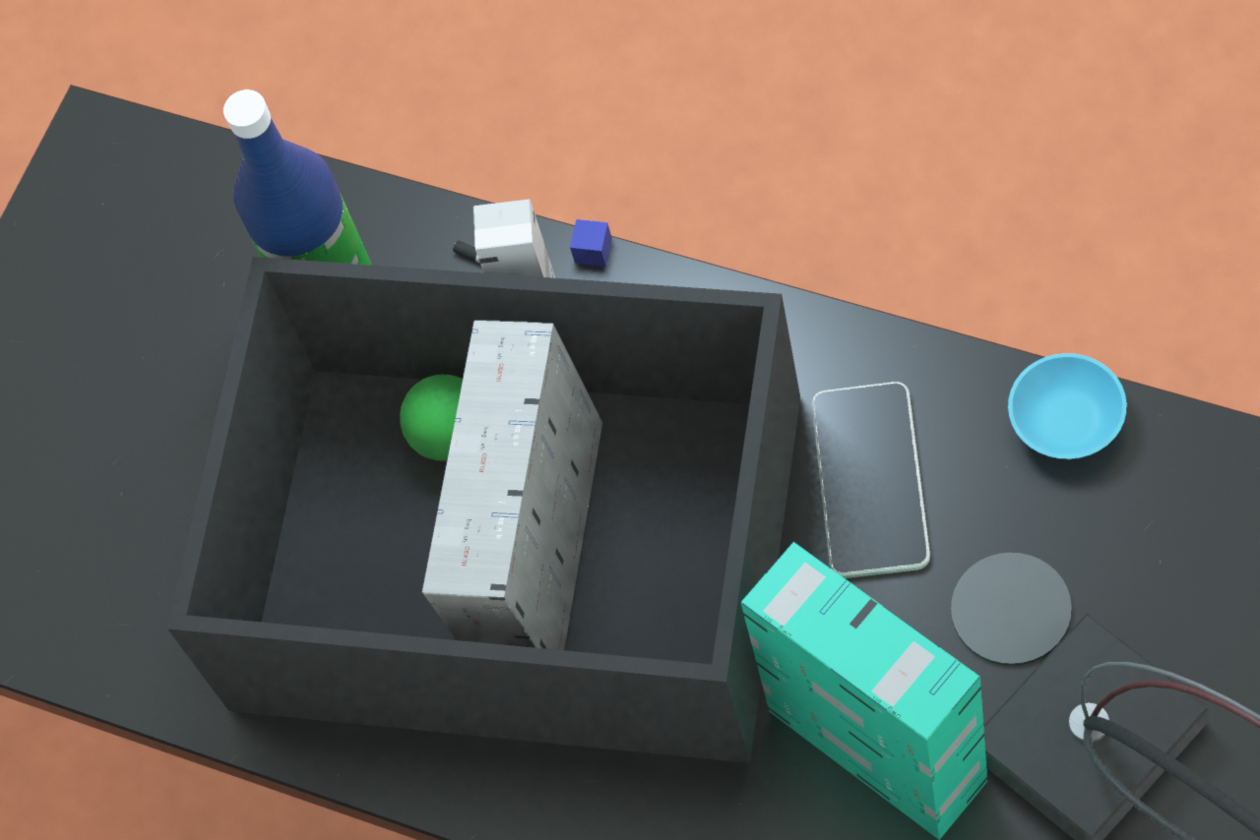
[request] What's the camera's distance to the point at (1116, 367)? (Unit: cm) Digits only.
[reply] 305
[request] Say the depth of the ball at (431, 415). (Unit: cm) Digits only.
[reply] 221
[request] What's the z-distance of the box at (514, 491) from the camera? (Unit: cm) Digits only.
[reply] 206
